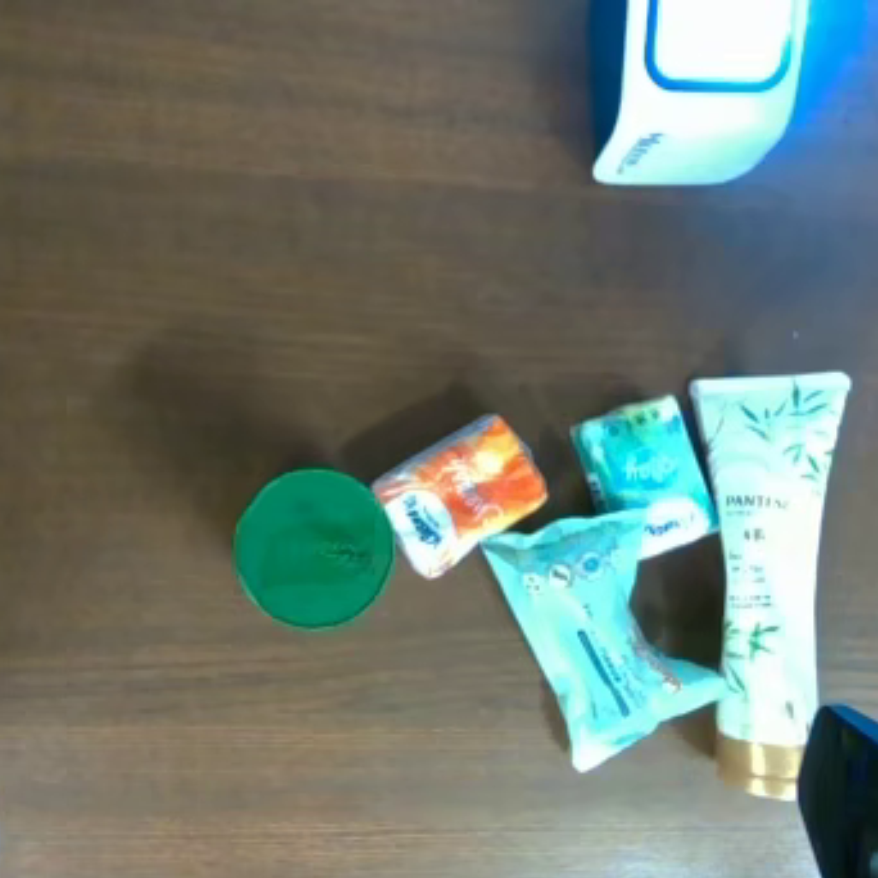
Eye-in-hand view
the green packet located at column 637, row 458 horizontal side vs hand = right
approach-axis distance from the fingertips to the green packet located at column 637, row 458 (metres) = 0.306
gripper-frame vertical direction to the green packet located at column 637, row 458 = down
